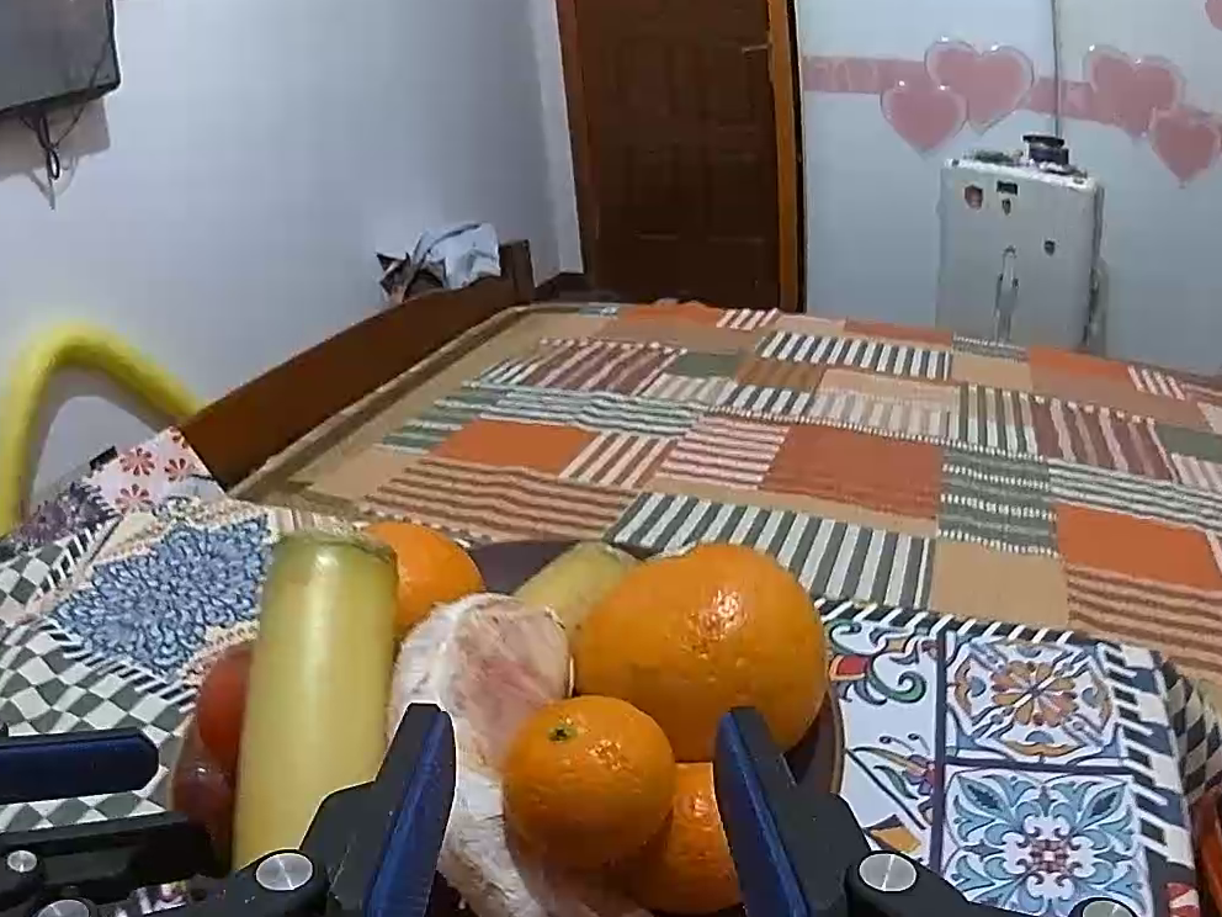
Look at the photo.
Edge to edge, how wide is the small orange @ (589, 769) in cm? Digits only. 3.3
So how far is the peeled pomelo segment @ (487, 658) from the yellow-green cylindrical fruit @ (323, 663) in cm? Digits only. 3.9
